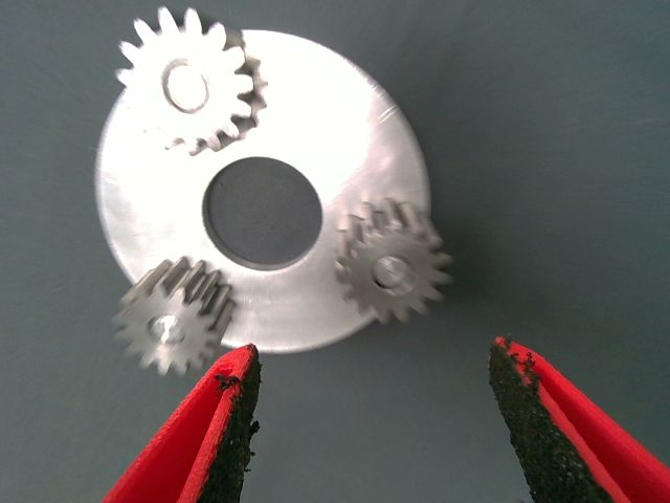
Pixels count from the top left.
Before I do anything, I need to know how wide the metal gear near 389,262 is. Probably around 3.9 centimeters.
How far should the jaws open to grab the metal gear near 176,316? I'd say 4.5 centimeters.
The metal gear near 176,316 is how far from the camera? The metal gear near 176,316 sits about 15.5 centimeters away.
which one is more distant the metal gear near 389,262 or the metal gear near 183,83 The metal gear near 389,262 is further away.
